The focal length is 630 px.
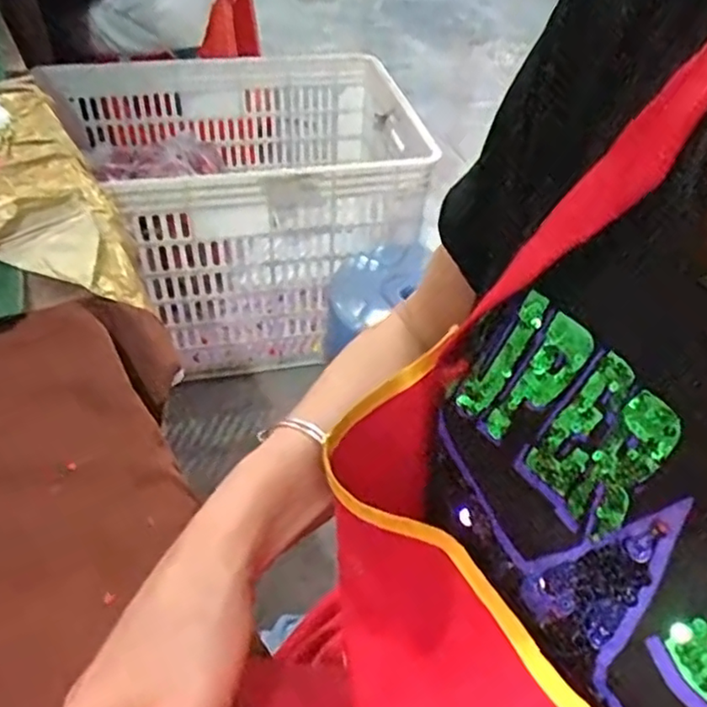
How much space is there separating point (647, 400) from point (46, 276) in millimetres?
522

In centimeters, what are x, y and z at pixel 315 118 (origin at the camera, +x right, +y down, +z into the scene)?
(-8.4, -51.5, 138.0)

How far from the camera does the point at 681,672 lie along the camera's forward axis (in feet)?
0.481

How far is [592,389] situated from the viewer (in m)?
0.181

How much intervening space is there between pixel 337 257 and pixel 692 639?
3.175ft

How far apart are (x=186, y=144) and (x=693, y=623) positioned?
1236 mm

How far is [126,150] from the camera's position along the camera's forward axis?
1318mm

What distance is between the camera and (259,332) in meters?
1.186

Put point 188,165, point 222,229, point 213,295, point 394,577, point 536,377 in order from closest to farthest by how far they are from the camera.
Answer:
point 536,377
point 394,577
point 222,229
point 213,295
point 188,165

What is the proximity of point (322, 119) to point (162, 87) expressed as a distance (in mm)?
336

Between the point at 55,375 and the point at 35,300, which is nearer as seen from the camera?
the point at 55,375

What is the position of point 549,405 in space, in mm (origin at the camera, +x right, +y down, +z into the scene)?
(59, 16, 191)

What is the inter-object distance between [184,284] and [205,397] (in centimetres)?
22.5

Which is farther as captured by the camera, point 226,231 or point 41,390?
point 226,231

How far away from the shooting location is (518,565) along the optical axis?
18.9 centimetres

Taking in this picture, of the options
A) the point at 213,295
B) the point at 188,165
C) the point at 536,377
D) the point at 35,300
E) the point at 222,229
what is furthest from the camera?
the point at 188,165

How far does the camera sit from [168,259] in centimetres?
98.5

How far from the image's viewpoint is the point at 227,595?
24.4 centimetres

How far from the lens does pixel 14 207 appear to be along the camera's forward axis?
57.0cm

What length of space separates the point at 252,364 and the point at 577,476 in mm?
1056

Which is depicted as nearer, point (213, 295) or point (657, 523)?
point (657, 523)

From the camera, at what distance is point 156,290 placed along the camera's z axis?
3.341 feet

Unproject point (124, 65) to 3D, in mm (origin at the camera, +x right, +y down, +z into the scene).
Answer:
(-451, -569, 1246)
